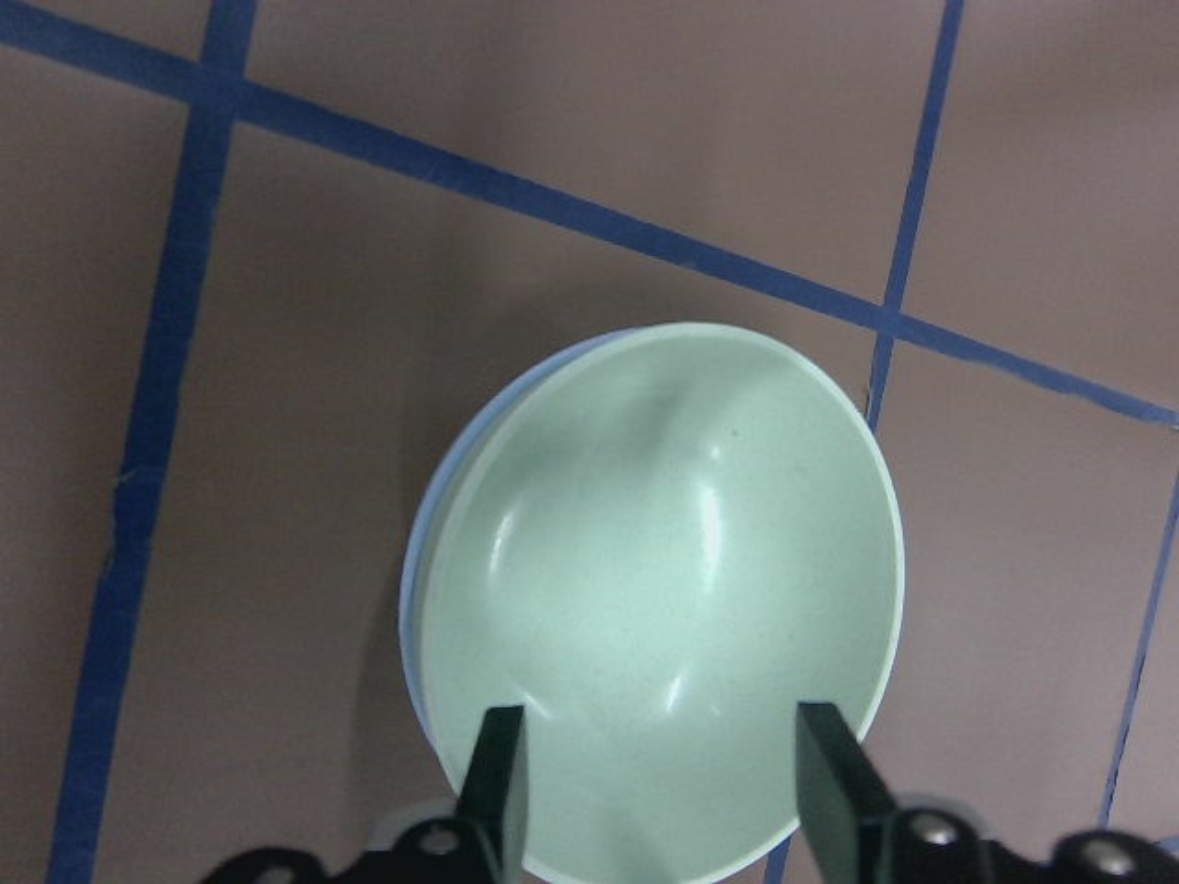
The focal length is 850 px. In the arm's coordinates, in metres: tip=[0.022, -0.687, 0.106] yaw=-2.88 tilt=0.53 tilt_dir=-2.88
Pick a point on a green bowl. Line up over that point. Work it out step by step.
Green bowl: pixel (684, 573)
Where the gripper would land: (476, 622)
Offset right in the image ≈ 0.073 m
Offset up in the image ≈ 0.002 m
Image right, in the arm's axes = (cos(yaw), sin(yaw)) = (cos(-2.88), sin(-2.88)) = (-0.966, -0.259)
Image up, in the arm's axes = (-sin(yaw), cos(yaw)) = (0.259, -0.966)
Move = offset right × image right + offset up × image up = 0.073 × (-0.966, -0.259) + 0.002 × (0.259, -0.966) = (-0.070, -0.021) m
New position = tip + move = (0.022, -0.687) + (-0.070, -0.021) = (-0.048, -0.708) m
Distance to move = √((-0.070)² + (-0.021)²) = 0.073 m
Lined up already (within 0.02 m)? 0.073 ≥ 0.02, so no
